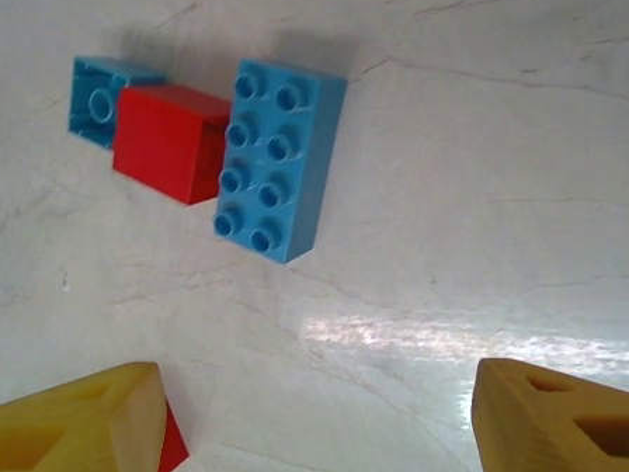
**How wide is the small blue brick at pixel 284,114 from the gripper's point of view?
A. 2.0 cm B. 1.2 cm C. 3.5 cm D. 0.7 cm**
C. 3.5 cm

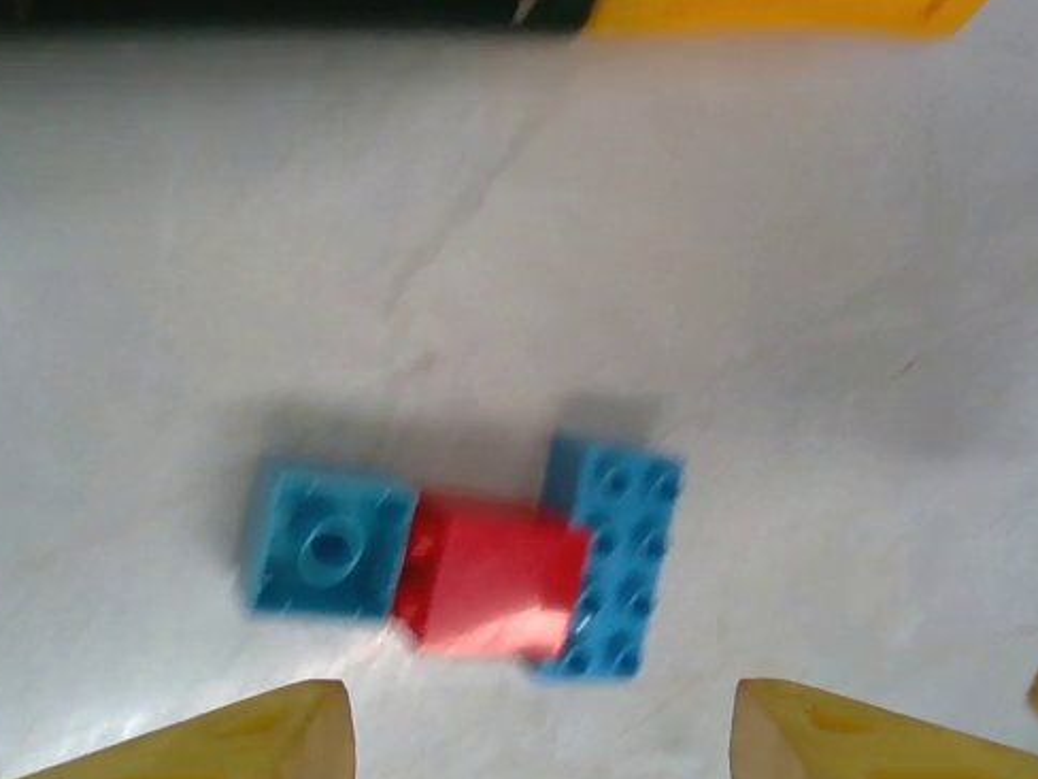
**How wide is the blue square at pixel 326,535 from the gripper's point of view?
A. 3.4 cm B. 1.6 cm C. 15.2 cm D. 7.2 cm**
A. 3.4 cm

